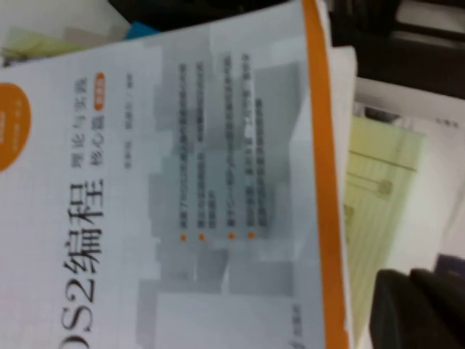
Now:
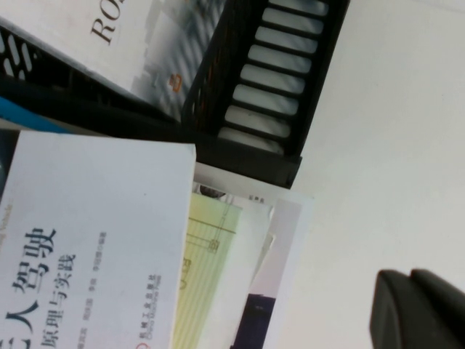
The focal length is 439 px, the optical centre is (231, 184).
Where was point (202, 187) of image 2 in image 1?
[367, 109]
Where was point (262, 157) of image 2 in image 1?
[457, 60]
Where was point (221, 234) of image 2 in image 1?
[395, 172]
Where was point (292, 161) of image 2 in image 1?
out of view
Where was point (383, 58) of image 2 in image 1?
out of view
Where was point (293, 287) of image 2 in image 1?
out of view
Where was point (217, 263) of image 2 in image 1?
[391, 213]
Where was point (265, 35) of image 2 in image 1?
out of view
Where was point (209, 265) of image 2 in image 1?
[379, 214]
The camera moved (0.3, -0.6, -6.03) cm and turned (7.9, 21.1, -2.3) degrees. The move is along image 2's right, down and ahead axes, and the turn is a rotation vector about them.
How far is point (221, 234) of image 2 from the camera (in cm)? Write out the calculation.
In image 1: (395, 172)
Lens distortion: small
Corrected for the turn = (395, 172) rotated by (-7.9, -21.1, 2.3) degrees = (226, 235)
Parallax in x = 226 − 221 = 5 px, too small to triangulate
Depth by eye ≈ 25.7 cm
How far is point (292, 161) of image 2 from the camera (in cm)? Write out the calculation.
In image 1: out of view, so can't triangulate
Depth by eye ≈ 29.3 cm
